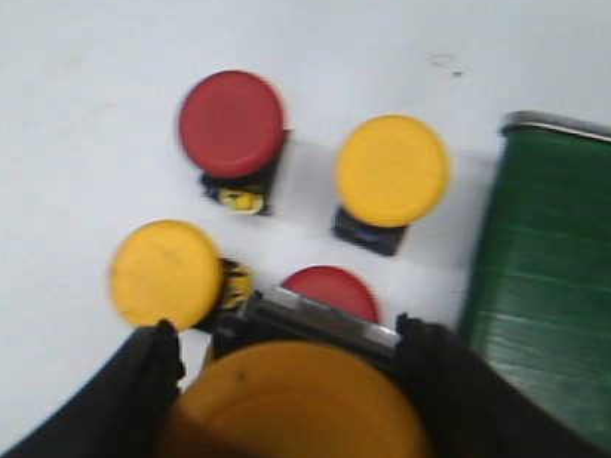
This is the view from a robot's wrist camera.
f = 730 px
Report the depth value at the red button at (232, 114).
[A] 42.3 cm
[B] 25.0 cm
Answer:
[B]
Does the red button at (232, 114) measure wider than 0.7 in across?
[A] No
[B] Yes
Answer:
[B]
